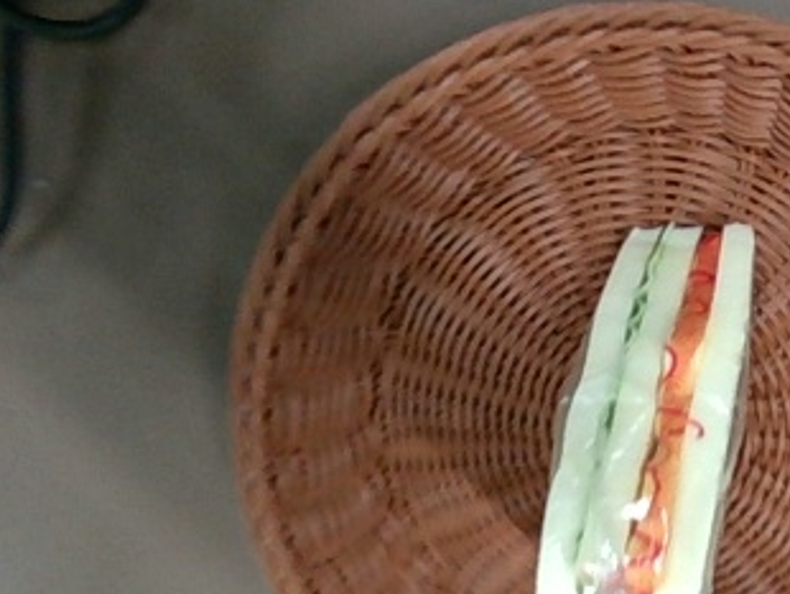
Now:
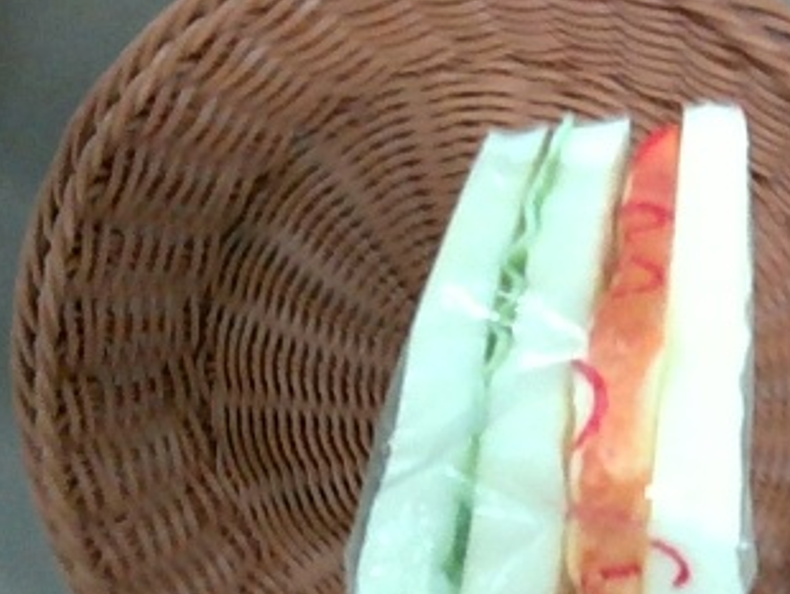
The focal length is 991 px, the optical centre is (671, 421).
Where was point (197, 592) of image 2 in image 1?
[341, 525]
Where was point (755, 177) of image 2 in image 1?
out of view
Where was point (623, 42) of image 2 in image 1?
out of view
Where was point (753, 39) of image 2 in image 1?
out of view
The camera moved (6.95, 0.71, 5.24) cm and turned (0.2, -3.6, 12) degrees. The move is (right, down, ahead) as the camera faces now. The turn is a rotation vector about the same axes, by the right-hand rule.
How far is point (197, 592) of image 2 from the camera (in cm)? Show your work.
Same point in image 1: (341, 525)
Lens distortion: small
Corrected for the turn = (341, 525) rotated by (-0.2, 3.6, -12) degrees = (437, 585)
Parallax in x = 437 - 197 = 240 px
Pixels from centre = 437 - 671 = -234 px
Depth = (focal length * move right - pixels from centre * move ahead) / parallax = (991 * 6.95 - (-234) * 5.24) / 240 = (6887.45 - (-1226.16)) / 240 = 8113.61 / 240 = 33.8 cm
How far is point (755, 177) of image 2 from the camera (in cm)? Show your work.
Same point in image 1: out of view, so can't triangulate
Estimated depth ~ 30.0 cm
